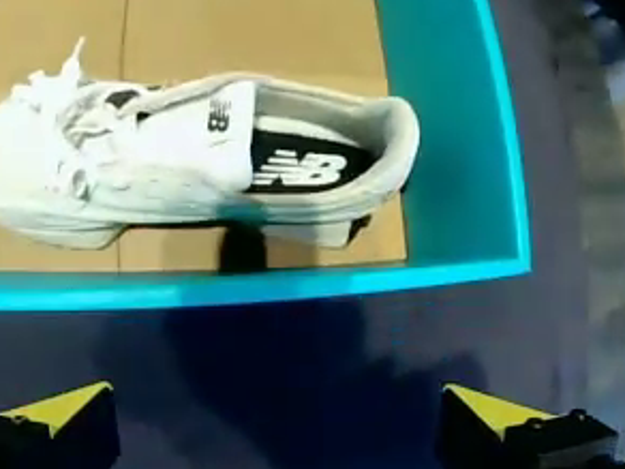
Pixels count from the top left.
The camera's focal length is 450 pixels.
Query: Tell me which of point <39, 56> and point <615, 373> sits nearer to the lens.
A. point <39, 56> B. point <615, 373>
Result: A.
Query: Give the 3D distance separating point <298, 260> and point <615, 373>.
A. 39.2 cm B. 63.3 cm
Result: A.
Query: If you measured straight from point <39, 56> to point <549, 116> with a ruler, what would you get?
A. 179.9 cm B. 72.5 cm C. 46.0 cm D. 114.2 cm
Result: C.
